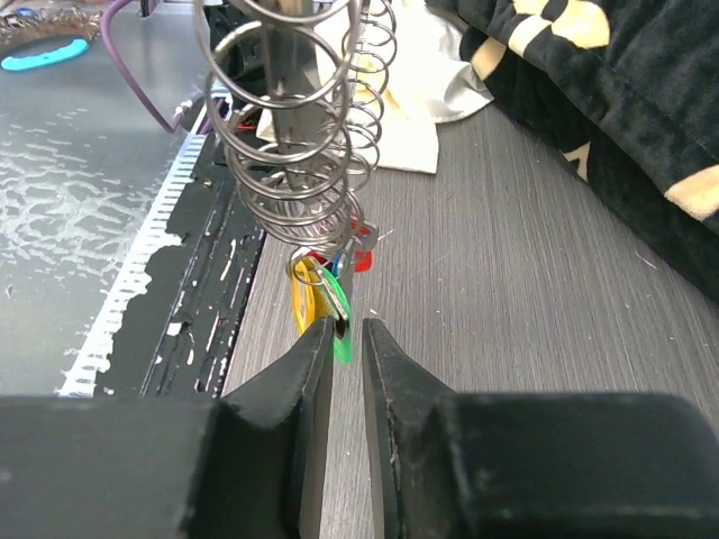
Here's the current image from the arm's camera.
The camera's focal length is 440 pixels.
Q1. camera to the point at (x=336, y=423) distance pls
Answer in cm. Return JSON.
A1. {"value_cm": 34.2}

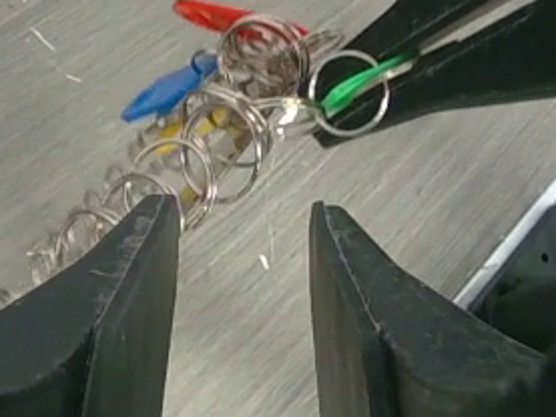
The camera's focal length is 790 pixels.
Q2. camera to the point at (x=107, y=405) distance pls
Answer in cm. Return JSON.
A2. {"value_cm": 8.1}

